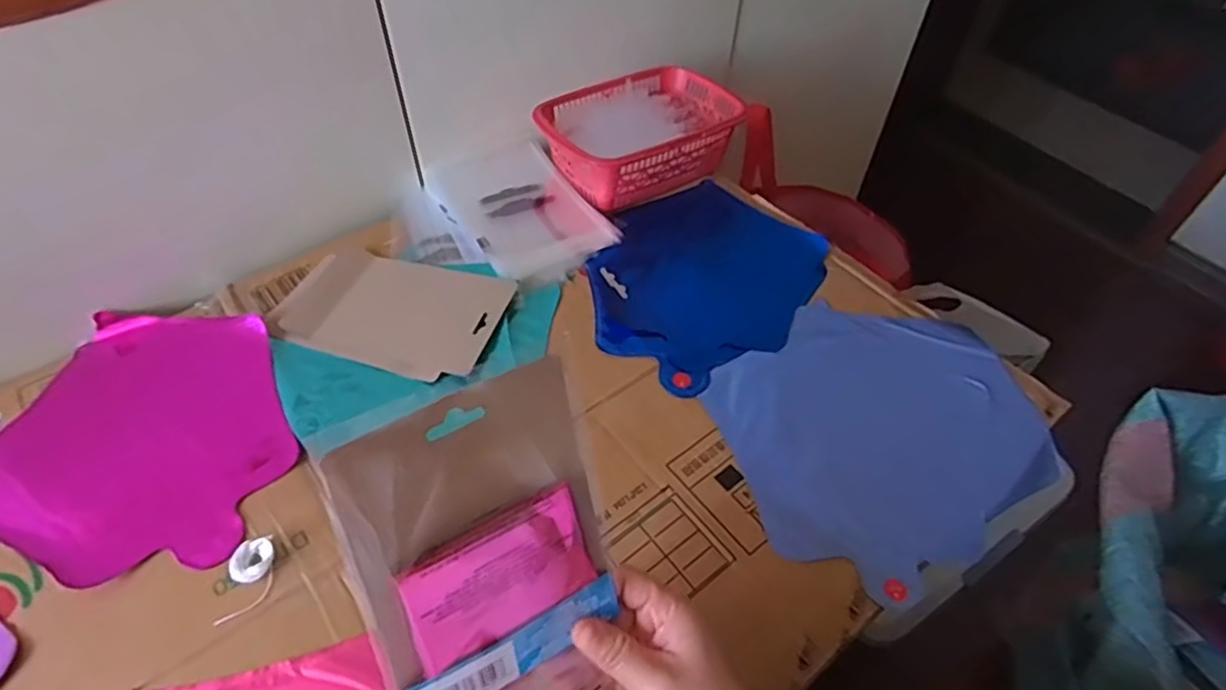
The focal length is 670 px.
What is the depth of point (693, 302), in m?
0.652
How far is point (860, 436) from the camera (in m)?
0.553
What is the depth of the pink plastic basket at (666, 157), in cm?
75.3
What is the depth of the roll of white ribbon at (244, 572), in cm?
43.8
